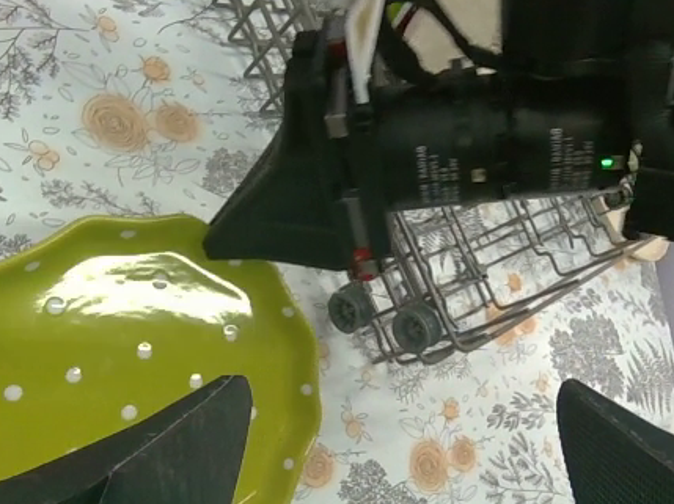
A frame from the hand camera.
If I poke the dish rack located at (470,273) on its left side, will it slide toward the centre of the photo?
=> No.
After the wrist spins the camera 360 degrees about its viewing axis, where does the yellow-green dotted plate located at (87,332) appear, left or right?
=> Left.
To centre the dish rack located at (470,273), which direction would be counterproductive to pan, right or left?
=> Left.
